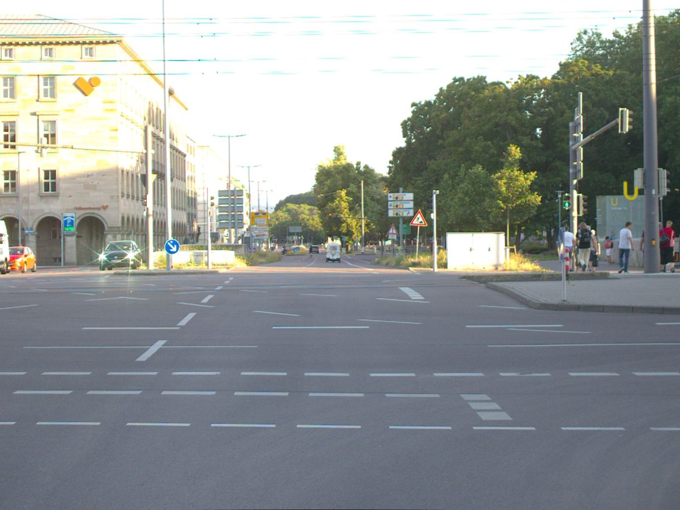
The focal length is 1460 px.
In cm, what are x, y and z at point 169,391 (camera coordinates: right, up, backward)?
(-170, -136, -1452)

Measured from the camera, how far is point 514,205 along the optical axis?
71.9 metres

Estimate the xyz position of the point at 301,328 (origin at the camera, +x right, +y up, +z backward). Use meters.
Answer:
(-0.61, -1.16, -23.15)

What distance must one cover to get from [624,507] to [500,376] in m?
7.21

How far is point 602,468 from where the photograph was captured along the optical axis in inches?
403

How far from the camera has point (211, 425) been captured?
39.4ft

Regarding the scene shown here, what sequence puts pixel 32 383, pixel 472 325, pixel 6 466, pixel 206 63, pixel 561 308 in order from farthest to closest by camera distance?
pixel 206 63 → pixel 561 308 → pixel 472 325 → pixel 32 383 → pixel 6 466

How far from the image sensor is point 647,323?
76.1 feet

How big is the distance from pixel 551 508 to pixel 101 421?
4.75 meters

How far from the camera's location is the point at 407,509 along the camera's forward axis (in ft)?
28.4

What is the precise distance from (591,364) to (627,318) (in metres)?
7.26

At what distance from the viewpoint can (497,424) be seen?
40.2 ft

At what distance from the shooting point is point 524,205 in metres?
72.3

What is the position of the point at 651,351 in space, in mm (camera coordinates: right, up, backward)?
(3976, -1221, -18676)

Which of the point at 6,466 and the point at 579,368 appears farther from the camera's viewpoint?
the point at 579,368

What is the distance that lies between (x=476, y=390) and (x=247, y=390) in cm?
232

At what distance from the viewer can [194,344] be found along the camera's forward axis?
2003 cm

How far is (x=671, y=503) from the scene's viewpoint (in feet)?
29.2

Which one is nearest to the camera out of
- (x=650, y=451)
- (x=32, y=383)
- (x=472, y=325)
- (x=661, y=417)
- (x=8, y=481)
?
(x=8, y=481)

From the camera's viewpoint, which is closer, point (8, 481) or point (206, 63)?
point (8, 481)

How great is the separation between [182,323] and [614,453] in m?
14.4

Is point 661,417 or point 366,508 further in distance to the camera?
point 661,417

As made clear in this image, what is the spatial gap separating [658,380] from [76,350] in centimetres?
784
